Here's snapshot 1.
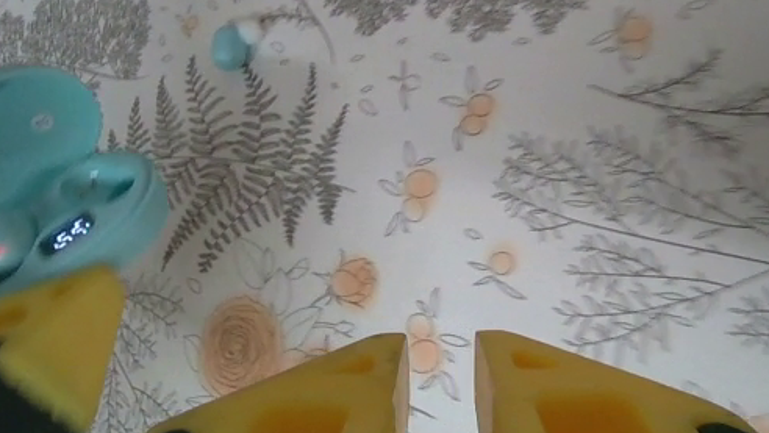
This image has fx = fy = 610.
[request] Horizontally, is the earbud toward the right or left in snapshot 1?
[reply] left
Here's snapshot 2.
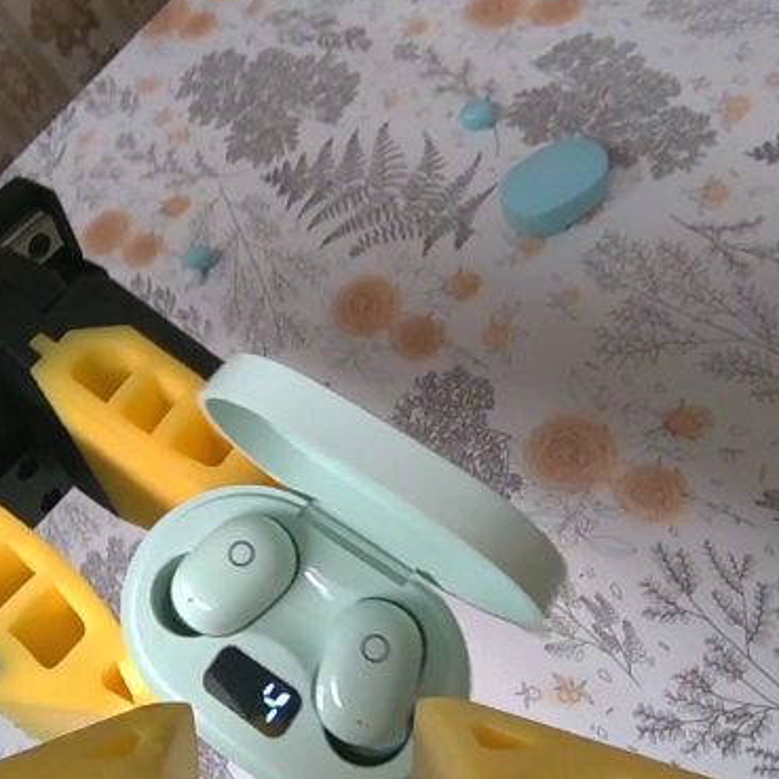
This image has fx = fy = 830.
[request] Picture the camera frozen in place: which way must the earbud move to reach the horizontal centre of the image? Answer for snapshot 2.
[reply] right
